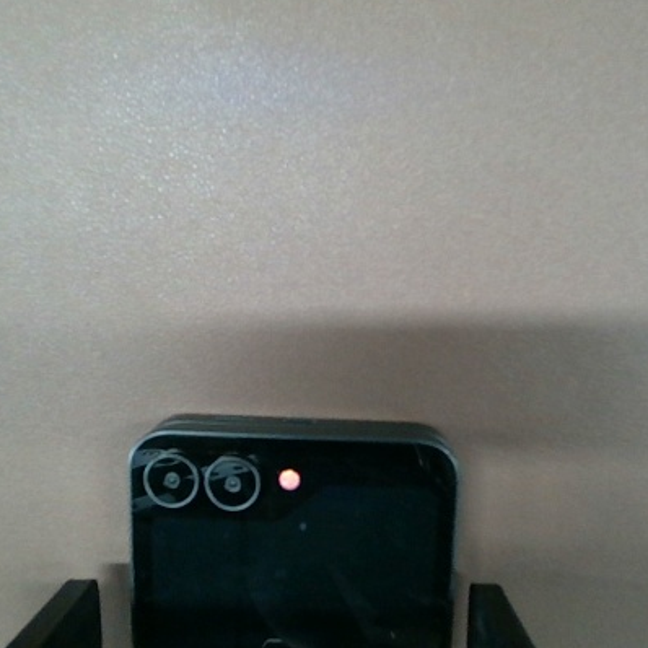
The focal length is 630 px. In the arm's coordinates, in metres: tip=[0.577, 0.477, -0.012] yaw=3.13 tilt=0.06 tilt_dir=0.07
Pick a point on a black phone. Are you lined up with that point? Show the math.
Black phone: at (292, 539)
Where the gripper would land: (289, 600)
Error right in the image ~ 0.003 m
Error up in the image ~ 0.025 m
Image right, in the arm's axes = (cos(yaw), sin(yaw)) = (cos(3.13), sin(3.13)) = (-1.000, 0.012)
Image up, in the arm's axes = (-sin(yaw), cos(yaw)) = (-0.012, -1.000)
Move = error right * image right + error up * image up = 0.003 * (-1.000, 0.012) + 0.025 * (-0.012, -1.000) = (-0.003, -0.025) m
Target = tip + move = (0.577, 0.477) + (-0.003, -0.025) = (0.574, 0.452) m
Length of the move = sqrt((-0.003)**2 + (-0.025)**2) = 0.025 m
Lined up (within 0.02 m)? 0.025 >= 0.02, so no
